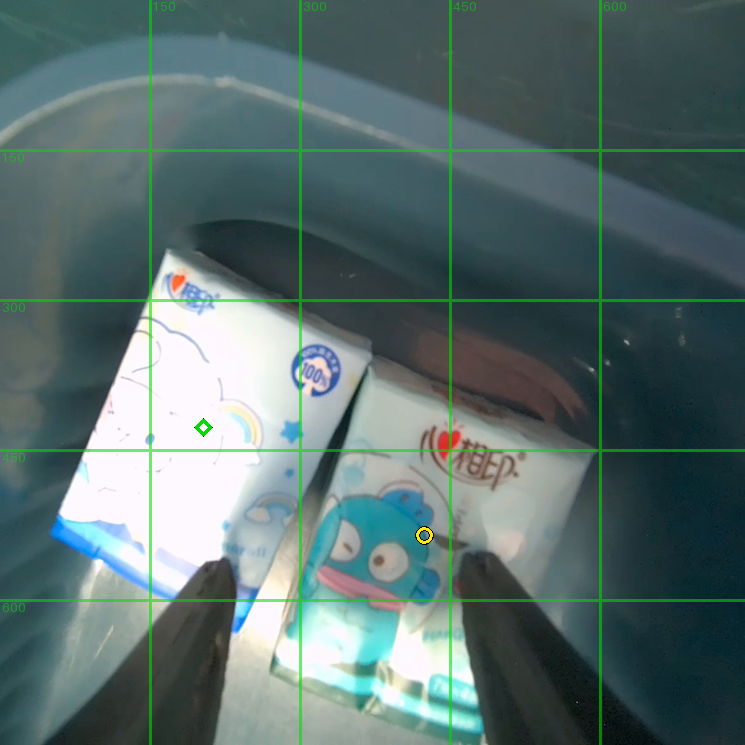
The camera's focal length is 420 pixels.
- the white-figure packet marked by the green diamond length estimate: 2.6 in
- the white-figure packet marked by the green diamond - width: 1.8 in
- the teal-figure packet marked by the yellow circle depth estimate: 3.3 in
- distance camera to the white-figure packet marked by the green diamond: 3.4 in
